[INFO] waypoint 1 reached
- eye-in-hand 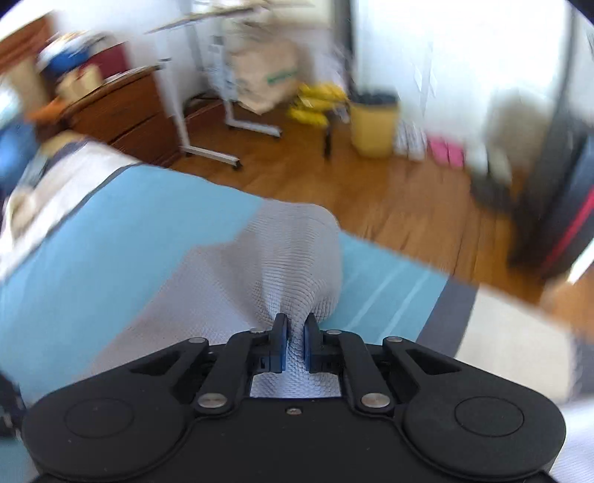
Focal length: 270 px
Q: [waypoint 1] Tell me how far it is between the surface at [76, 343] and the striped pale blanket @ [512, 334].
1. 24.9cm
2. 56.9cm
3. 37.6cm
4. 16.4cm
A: 3. 37.6cm
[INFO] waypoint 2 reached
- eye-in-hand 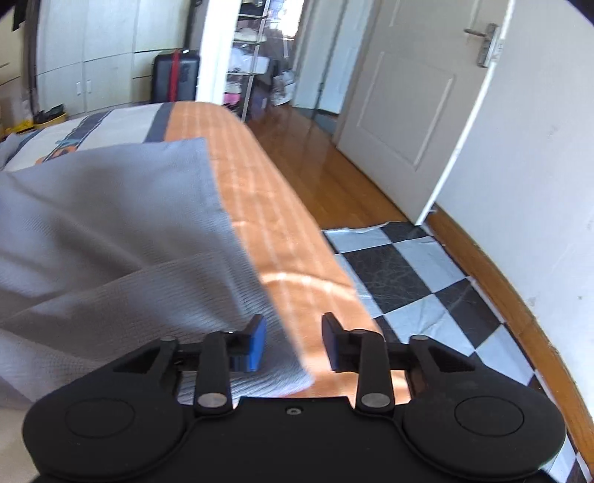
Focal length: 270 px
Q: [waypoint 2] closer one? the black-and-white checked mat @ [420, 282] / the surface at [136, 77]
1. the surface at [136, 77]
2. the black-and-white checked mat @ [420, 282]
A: 2. the black-and-white checked mat @ [420, 282]
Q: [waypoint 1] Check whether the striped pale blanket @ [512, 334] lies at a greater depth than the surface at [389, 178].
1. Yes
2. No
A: 2. No
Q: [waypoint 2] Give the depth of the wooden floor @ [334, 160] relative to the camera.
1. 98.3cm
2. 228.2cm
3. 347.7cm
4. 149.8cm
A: 4. 149.8cm
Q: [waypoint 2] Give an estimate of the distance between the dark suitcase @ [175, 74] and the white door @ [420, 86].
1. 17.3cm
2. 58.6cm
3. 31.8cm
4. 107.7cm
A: 4. 107.7cm
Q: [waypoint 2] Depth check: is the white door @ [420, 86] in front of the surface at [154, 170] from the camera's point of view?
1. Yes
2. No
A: 2. No
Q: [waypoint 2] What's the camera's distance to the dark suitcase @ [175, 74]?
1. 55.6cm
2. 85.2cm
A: 2. 85.2cm
